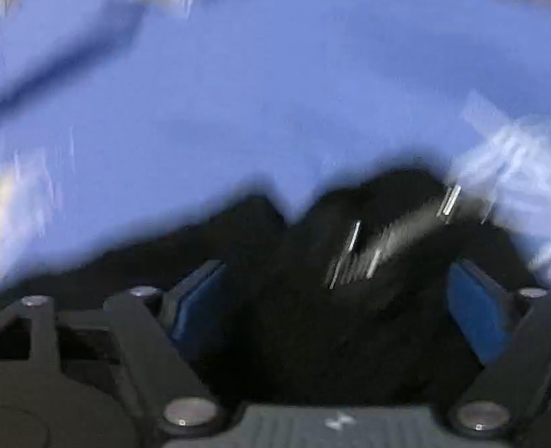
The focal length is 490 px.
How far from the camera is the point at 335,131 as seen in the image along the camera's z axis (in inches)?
10.42

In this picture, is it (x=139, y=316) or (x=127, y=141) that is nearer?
(x=139, y=316)

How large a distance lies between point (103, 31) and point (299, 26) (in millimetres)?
262

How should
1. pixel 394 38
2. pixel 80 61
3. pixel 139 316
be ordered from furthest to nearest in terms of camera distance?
pixel 80 61 → pixel 394 38 → pixel 139 316

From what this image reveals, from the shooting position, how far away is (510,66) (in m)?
0.260

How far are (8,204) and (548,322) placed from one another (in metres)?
0.363

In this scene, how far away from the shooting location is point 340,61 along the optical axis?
12.25 inches

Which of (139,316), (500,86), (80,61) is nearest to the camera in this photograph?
(139,316)

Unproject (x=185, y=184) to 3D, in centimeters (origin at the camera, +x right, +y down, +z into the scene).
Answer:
(-5.2, -2.2, 28.0)

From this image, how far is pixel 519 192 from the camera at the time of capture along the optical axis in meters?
0.201

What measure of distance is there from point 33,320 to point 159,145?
247 mm

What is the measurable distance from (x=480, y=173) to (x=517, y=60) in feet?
0.339

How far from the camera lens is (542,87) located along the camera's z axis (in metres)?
0.240

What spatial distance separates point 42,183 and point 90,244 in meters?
0.105

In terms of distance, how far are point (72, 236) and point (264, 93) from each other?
0.154 m

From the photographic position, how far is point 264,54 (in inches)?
13.98

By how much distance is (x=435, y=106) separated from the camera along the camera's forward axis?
10.01 inches

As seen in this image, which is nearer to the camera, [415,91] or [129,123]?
[415,91]

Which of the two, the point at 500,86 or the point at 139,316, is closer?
the point at 139,316

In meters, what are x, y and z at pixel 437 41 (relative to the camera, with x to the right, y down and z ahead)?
(0.105, -0.118, 0.295)

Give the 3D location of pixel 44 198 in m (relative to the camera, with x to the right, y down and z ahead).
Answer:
(-0.166, -0.013, 0.328)

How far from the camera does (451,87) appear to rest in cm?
26.0

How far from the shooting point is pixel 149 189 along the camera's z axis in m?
0.289
